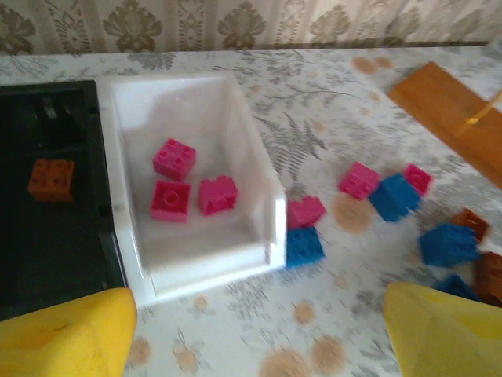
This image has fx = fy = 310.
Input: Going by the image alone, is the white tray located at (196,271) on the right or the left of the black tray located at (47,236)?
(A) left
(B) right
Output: B
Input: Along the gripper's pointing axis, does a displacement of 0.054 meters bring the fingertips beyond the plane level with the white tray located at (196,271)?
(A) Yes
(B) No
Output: B
